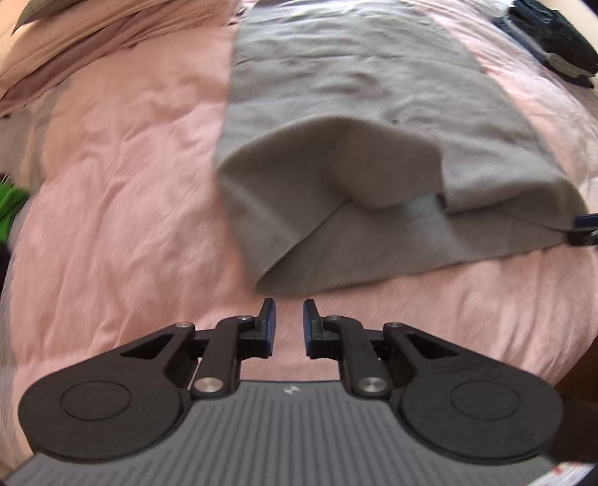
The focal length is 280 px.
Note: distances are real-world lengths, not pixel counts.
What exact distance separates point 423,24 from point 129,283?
69.6cm

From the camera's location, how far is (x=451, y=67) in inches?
13.69

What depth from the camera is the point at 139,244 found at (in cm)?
24.8

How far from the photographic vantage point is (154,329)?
22.1cm

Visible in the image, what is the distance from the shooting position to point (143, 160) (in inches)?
12.30

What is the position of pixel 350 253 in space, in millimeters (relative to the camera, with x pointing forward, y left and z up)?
(222, -47, -10)

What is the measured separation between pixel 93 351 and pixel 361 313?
0.872 feet

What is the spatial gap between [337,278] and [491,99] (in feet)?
1.269

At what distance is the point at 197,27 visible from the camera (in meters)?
0.422

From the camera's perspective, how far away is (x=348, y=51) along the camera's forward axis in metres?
0.371

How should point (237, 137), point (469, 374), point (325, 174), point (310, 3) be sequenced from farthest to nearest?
point (310, 3) > point (237, 137) > point (325, 174) > point (469, 374)

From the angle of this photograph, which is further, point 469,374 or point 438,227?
point 438,227

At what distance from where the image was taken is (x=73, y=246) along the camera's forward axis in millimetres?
270

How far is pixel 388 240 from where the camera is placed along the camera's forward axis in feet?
0.730

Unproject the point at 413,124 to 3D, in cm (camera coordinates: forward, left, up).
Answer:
(28.7, -14.4, 13.9)

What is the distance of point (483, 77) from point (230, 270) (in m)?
0.505

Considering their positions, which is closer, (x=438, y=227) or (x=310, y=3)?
(x=438, y=227)

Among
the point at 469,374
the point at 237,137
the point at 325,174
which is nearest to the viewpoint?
the point at 469,374

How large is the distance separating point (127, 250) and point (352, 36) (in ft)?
1.579

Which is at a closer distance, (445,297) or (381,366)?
(381,366)

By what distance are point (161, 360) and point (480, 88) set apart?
511 mm

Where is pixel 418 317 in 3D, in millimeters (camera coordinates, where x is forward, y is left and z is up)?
(193, -97, -58)

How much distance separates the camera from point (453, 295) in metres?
0.196
